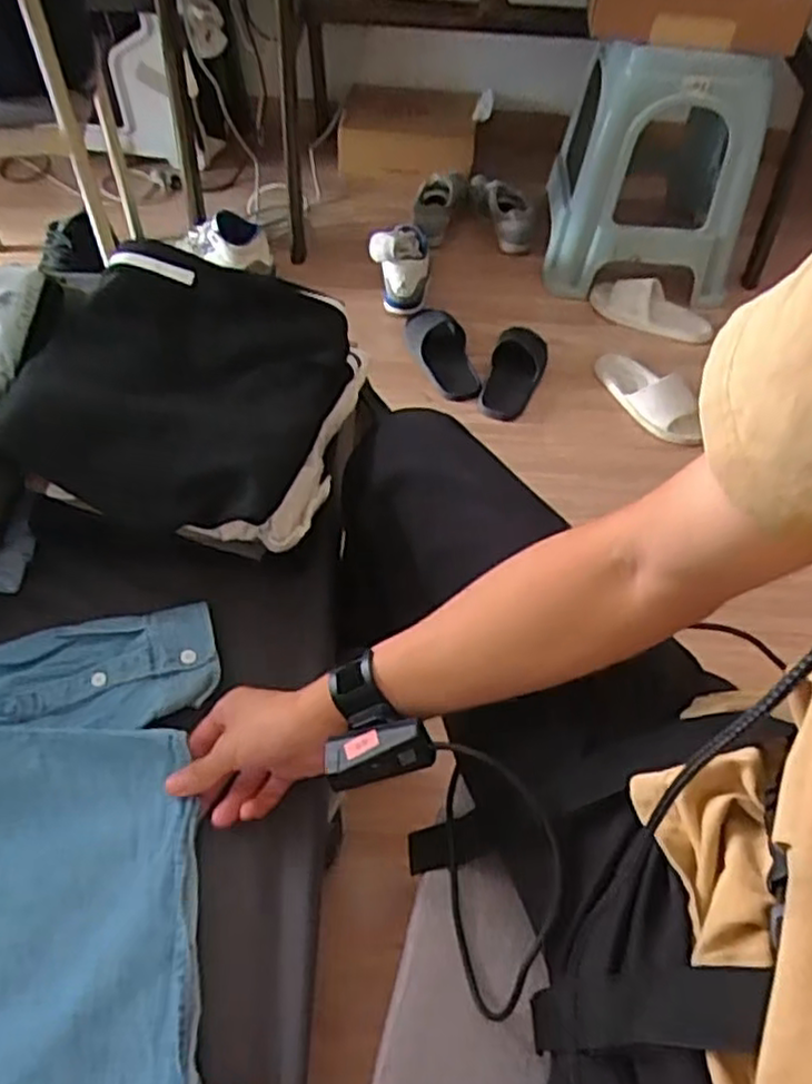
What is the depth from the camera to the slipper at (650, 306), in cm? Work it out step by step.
Opposite edges: (589, 293), (712, 326)
Real size across the view: about 26.6 cm
Apparent size = sqrt((712 - 589)^2 + (326 - 293)^2) = 127 px
Focal length: about 760 px
Distance from the camera = focal length * real size / apparent size = 760 * 26.6 / 127 = 159.2 cm
